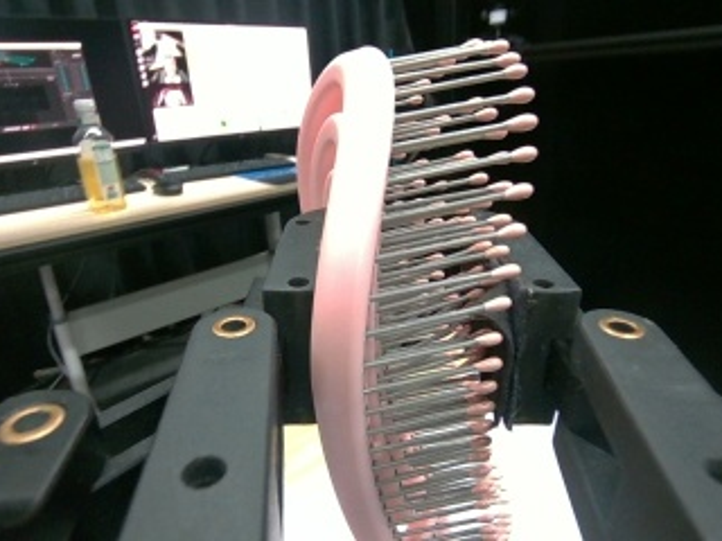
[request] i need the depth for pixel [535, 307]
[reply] 3.4 inches
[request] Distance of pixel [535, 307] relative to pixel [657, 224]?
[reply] 48.4 inches
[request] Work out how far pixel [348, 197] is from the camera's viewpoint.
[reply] 3.1 inches
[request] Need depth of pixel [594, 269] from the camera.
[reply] 49.7 inches
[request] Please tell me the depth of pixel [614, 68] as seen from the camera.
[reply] 43.6 inches
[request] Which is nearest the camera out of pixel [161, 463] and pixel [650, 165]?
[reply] pixel [161, 463]
